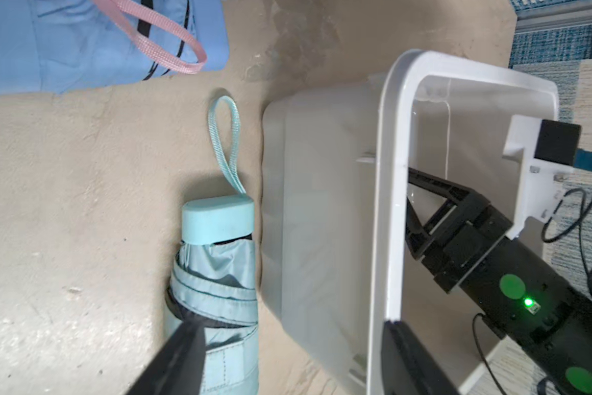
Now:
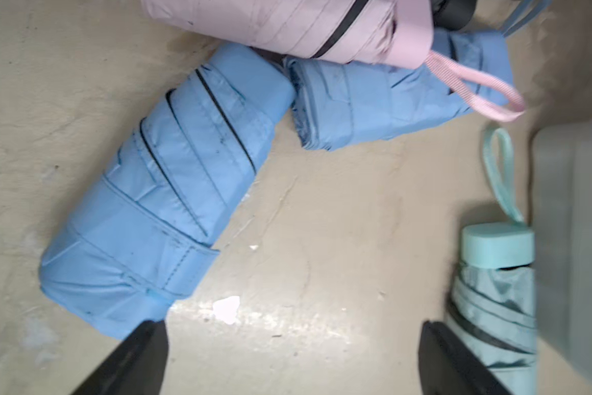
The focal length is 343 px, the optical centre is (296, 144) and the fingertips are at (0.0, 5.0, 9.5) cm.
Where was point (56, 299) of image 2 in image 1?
out of view
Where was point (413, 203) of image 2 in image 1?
[120, 177]
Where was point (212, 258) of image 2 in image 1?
out of view
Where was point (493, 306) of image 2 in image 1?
[206, 285]
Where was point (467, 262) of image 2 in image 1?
[184, 241]
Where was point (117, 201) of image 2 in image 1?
out of view
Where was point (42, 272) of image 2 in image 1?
out of view
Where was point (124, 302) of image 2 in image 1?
out of view
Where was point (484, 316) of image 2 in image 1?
[196, 296]
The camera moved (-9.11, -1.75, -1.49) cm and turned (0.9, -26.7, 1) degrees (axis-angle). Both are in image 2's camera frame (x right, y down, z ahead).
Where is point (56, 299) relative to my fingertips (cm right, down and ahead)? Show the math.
Match in image 1: out of view, so can't triangulate
Depth by eye ≈ 16.4 cm
Right of the camera ≈ -11.5 cm
Down from the camera ≈ 7.0 cm
Offset = (right, down, depth) − fingertips = (-11.5, 7.0, 16.4) − (0.0, 5.0, 9.5) = (-11.5, 2.0, 6.9) cm
Between the fingers? no
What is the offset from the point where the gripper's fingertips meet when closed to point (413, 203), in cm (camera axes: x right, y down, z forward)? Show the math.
Match in image 1: (120, 177)
Lens distortion: small
Without the rotation = (120, 177) rotated by (-0.9, 26.7, -1) degrees = (294, 180)
Shift in x = 294 − 413 = -119 px
Pixels from centre = 294 − 296 = -2 px
Depth = (focal length × move right − pixels from centre × move ahead) ÷ shift = (343 × (-9.11) − (-2) × (-1.49)) ÷ (-119) = (-3124.73 − 2.98) ÷ (-119) = -3127.71 ÷ (-119) = 26.3 cm
Right of the camera ≈ 9.0 cm
Down from the camera ≈ 4.2 cm
Offset = (right, down, depth) − fingertips = (9.0, 4.2, 26.3) − (0.0, 5.0, 9.5) = (9.0, -0.8, 16.8) cm
Between the fingers? no
